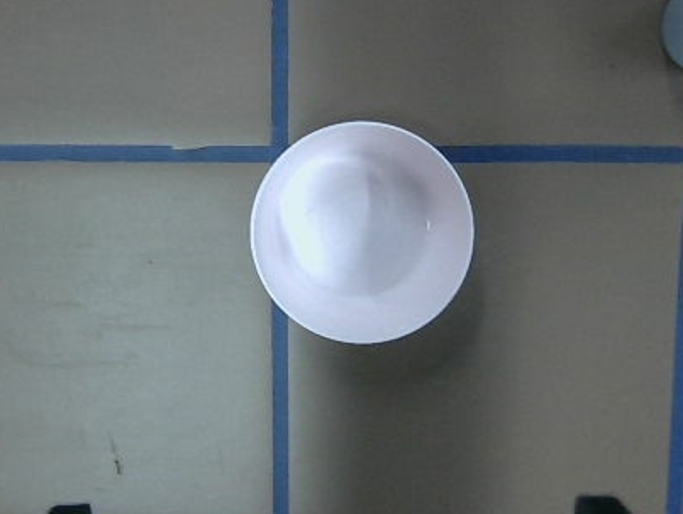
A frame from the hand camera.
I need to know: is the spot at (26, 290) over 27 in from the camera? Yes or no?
No.
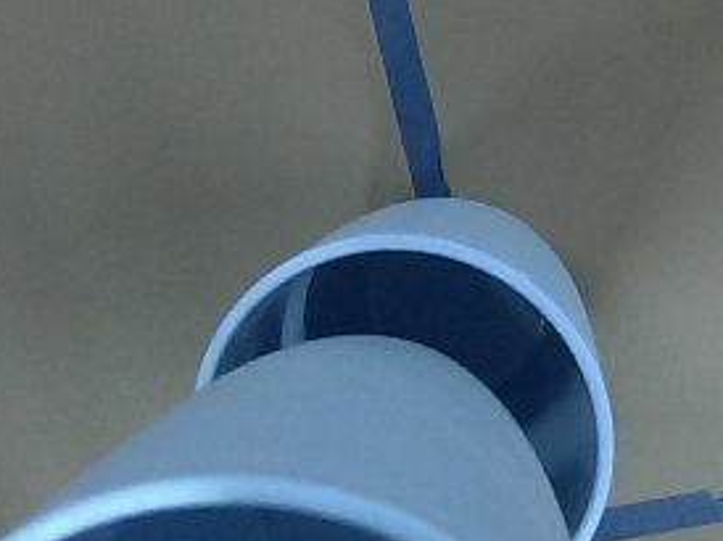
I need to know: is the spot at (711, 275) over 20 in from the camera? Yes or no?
No.
